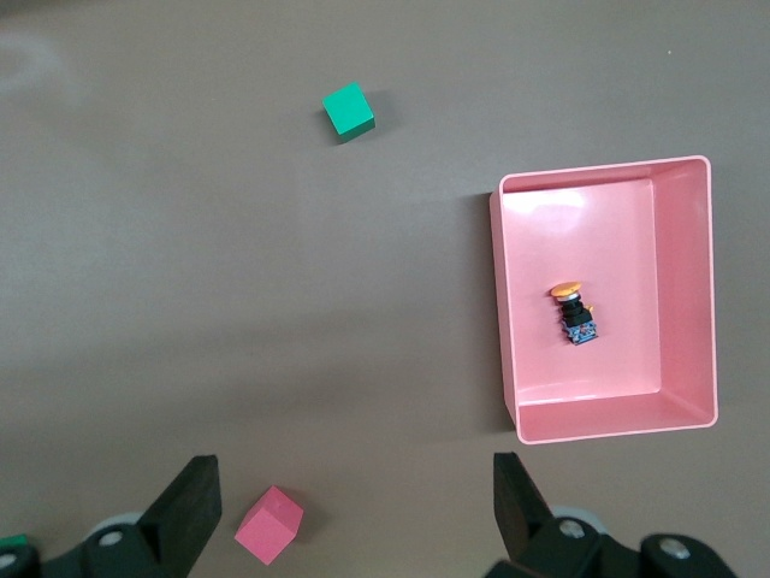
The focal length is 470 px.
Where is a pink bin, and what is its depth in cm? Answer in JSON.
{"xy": [623, 229], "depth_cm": 62.3}
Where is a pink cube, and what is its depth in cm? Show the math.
Location: (268, 529)
Edges: (252, 509), (289, 541)
Apparent size = sqrt((289 - 252)^2 + (541 - 509)^2) = 49 px
Physical size: about 6.5 cm
Depth = focal length * physical size / apparent size = 470 * 6.5 / 49 = 62.3 cm
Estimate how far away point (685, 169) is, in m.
0.553
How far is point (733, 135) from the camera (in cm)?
60.7
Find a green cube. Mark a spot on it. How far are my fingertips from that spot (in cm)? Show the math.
Where the fingertips would meet: at (357, 460), depth: about 16.4 cm
Green cube: at (351, 114), depth: about 56.6 cm
Forward = object depth - fingertip depth = 56.6 - 16.4 = 40.2 cm
Right of the fingertips: about -3.3 cm
Down from the fingertips: about -27.4 cm
Distance = sqrt(forward^2 + right^2 + down^2) = sqrt(40.2^2 + (-3.3)^2 + (-27.4)^2) = 48.8 cm
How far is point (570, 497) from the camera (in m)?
0.665
